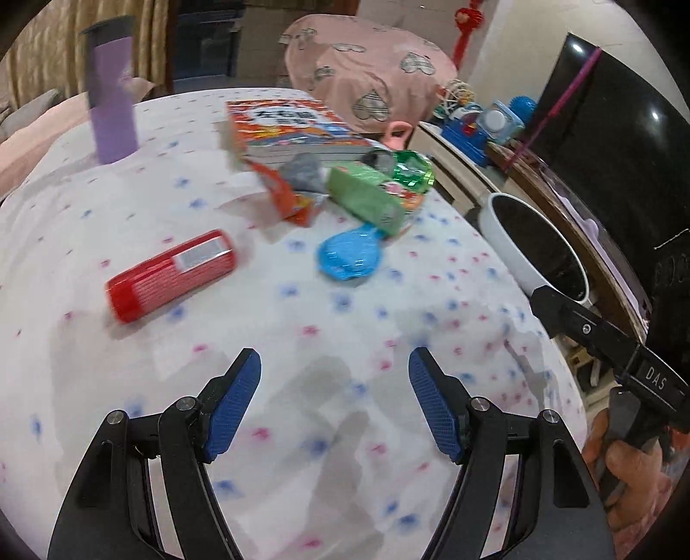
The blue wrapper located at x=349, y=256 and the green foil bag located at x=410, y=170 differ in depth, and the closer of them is the blue wrapper.
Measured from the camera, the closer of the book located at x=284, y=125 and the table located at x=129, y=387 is the table.
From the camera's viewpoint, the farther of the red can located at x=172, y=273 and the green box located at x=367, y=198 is the green box.
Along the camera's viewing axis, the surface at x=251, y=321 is 159 mm out.
